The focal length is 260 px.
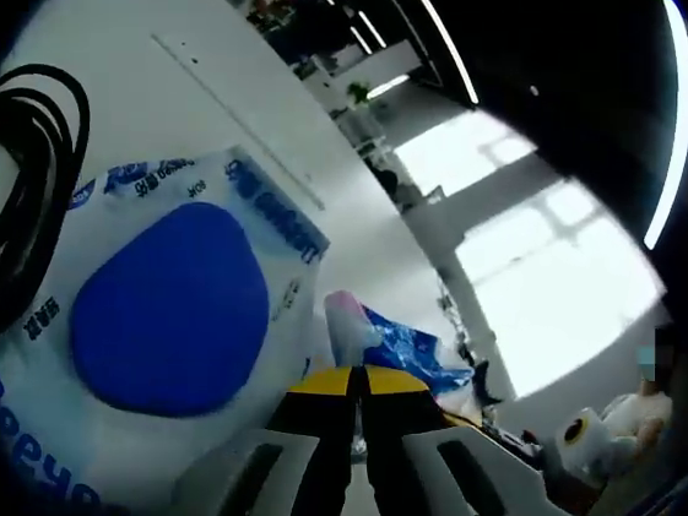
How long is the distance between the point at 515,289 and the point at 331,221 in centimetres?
222.7

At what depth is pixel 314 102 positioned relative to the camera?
64.8 centimetres

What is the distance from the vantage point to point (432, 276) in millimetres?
971

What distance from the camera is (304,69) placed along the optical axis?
229.4 cm

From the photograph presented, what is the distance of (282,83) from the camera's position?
0.441 meters

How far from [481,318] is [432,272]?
1.327 m

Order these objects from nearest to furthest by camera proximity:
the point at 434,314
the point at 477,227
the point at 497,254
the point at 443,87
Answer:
the point at 434,314, the point at 497,254, the point at 477,227, the point at 443,87

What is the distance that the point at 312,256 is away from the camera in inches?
7.08

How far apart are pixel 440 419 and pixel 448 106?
516.9 centimetres

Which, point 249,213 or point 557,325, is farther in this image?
point 557,325

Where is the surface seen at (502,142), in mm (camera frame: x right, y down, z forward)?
(2131, -1561, 2801)

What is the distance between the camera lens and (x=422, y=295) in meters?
0.599

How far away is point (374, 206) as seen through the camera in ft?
1.996

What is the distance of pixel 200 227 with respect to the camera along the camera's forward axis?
109 millimetres

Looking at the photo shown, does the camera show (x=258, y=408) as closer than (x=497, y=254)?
Yes

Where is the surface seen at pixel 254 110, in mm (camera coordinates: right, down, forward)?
(-106, -171, 257)

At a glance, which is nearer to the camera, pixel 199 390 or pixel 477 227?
pixel 199 390

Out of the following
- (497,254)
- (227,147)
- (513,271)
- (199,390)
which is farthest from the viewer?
(497,254)

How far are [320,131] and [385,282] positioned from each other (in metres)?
0.346

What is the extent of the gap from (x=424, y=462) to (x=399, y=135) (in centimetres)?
483.1

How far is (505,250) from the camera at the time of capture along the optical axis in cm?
213.7

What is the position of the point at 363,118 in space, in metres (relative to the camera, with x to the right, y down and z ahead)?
(0.227, -1.676, 2.805)

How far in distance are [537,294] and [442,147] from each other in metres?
2.590
